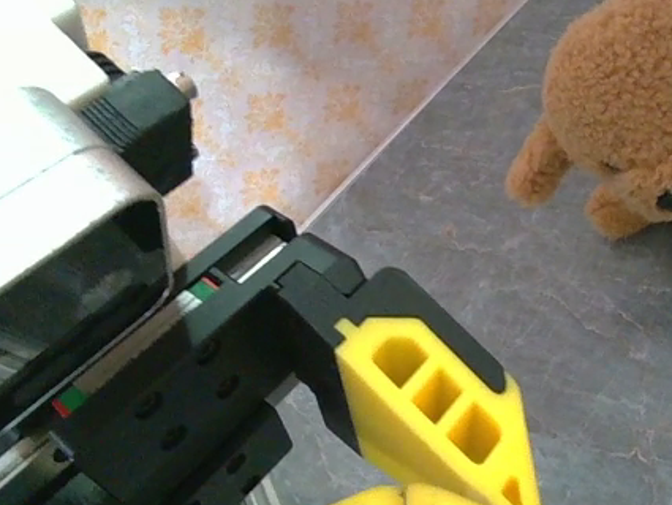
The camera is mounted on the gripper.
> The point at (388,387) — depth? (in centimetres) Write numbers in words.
thirteen centimetres
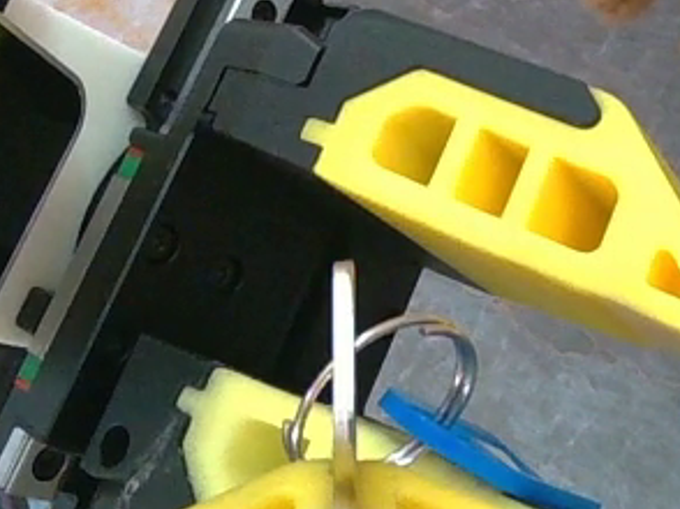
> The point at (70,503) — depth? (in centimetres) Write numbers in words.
sixteen centimetres
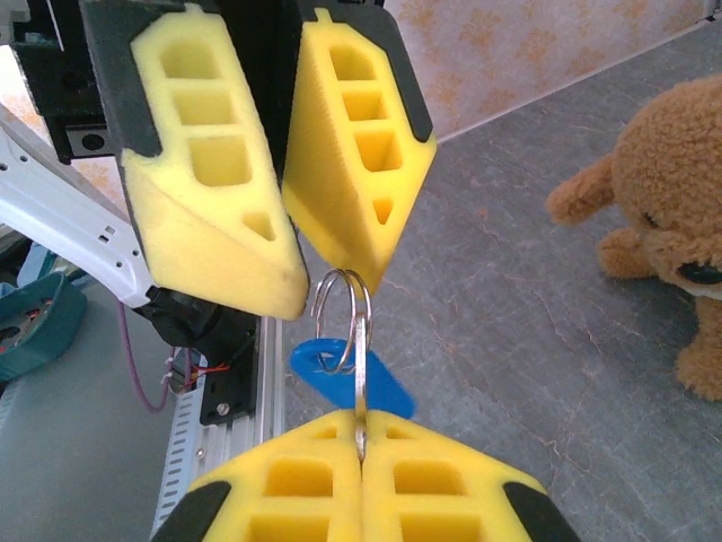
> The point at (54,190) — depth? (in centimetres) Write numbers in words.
thirty-eight centimetres
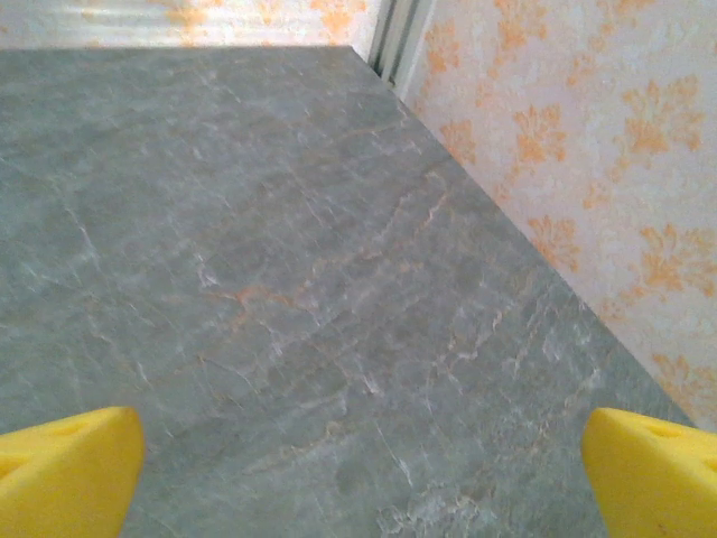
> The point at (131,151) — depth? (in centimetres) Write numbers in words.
twenty-eight centimetres
